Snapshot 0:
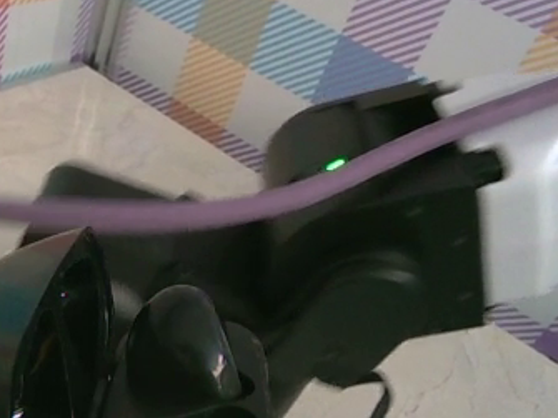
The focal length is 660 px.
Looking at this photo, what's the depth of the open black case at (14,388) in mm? About 56 mm
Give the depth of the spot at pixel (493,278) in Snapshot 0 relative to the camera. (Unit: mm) About 206 mm
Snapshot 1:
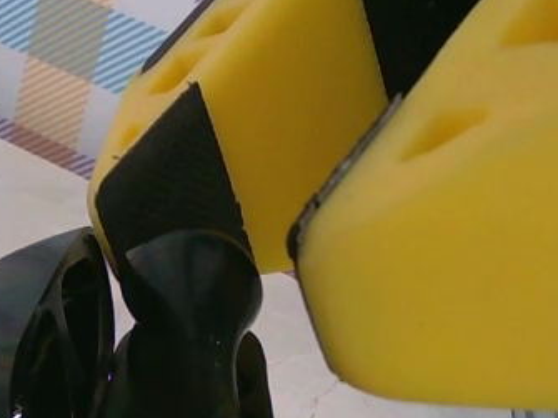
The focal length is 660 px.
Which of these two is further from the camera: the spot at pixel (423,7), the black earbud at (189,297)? The spot at pixel (423,7)
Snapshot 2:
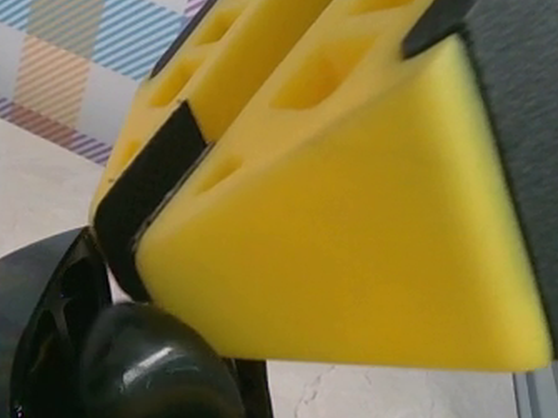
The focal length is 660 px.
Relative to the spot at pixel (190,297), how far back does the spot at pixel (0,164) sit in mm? About 548 mm
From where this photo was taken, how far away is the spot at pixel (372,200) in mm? About 60 mm
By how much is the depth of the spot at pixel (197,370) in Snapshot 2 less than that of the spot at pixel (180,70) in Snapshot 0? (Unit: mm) 784 mm
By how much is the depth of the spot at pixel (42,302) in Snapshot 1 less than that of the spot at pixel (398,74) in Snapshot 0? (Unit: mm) 664 mm
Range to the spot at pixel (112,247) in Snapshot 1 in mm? About 80 mm
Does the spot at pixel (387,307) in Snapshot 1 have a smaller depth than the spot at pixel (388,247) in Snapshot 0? Yes
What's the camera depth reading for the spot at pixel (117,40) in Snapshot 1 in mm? About 709 mm
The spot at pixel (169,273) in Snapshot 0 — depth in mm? About 212 mm
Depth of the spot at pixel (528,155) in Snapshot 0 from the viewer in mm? About 190 mm
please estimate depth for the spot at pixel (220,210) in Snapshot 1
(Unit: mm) About 84 mm
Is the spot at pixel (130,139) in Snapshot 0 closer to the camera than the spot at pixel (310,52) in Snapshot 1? No
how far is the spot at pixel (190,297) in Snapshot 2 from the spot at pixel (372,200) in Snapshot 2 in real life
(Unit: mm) About 22 mm
